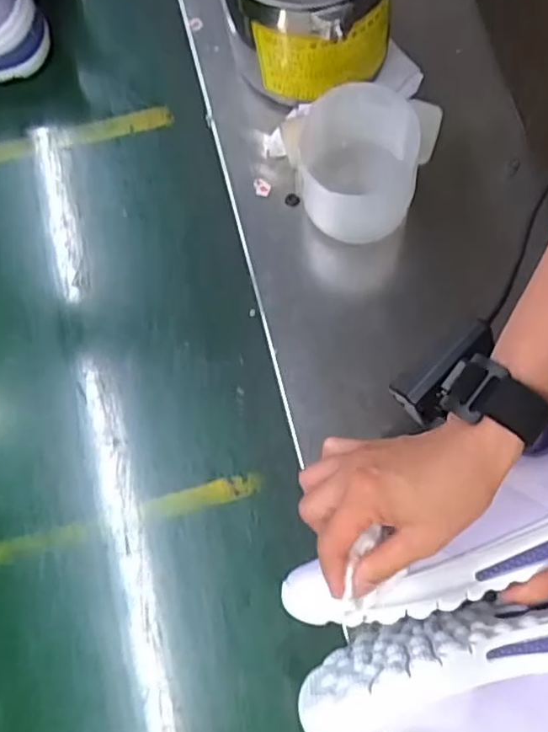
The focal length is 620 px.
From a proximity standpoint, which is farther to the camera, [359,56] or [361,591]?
[359,56]

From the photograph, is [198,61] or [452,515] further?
[198,61]

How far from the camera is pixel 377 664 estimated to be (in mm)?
369

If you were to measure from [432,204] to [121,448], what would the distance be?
331 mm

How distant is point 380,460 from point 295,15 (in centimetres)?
33.5

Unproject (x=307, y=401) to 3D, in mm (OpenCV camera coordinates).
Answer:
(31, 31, 496)

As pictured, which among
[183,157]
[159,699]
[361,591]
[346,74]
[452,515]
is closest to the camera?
[452,515]

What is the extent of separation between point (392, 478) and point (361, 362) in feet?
0.623

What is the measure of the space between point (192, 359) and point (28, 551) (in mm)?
194

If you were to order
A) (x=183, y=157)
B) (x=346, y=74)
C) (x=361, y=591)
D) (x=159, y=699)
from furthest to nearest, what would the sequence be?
(x=183, y=157) > (x=346, y=74) > (x=159, y=699) > (x=361, y=591)

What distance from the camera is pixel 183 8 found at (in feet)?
1.992

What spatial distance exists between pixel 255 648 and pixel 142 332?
0.900 feet

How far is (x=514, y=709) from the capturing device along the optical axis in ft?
1.150

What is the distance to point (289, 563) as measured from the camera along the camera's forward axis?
0.493 m

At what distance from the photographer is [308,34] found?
0.484m

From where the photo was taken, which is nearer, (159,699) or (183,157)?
(159,699)

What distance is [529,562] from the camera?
0.370 metres

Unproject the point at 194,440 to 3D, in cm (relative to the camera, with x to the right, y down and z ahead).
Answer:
(-5.9, 6.4, 52.5)

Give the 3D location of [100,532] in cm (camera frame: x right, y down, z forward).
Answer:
(-13.0, 13.4, 51.5)

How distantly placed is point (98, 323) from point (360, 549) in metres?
0.321

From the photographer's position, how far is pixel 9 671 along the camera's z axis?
1.620 feet

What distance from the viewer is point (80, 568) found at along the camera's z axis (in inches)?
19.96

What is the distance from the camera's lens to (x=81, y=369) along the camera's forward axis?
55.9 cm
